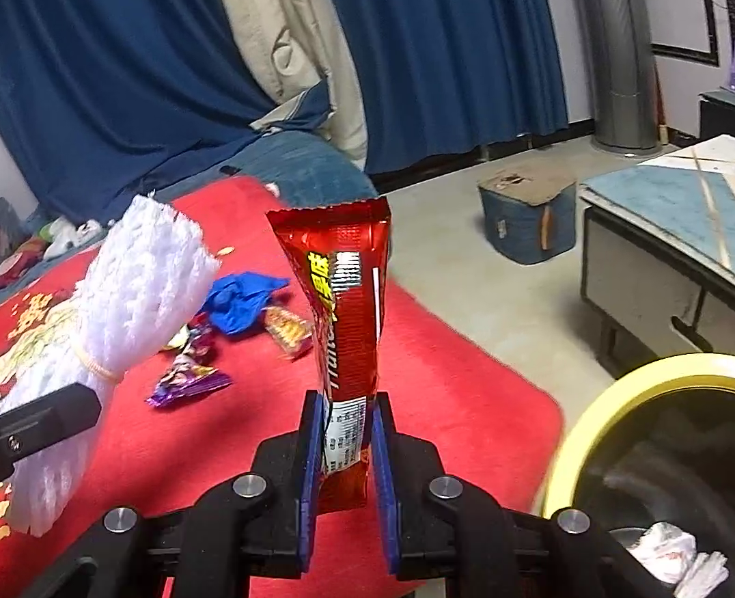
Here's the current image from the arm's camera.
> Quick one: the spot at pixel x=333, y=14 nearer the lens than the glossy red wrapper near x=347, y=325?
no
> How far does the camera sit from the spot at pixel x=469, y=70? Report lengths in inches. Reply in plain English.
It's roughly 68.2 inches from the lens.
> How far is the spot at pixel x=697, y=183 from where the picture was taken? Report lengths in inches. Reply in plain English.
The camera is 25.1 inches from the spot at pixel x=697, y=183.
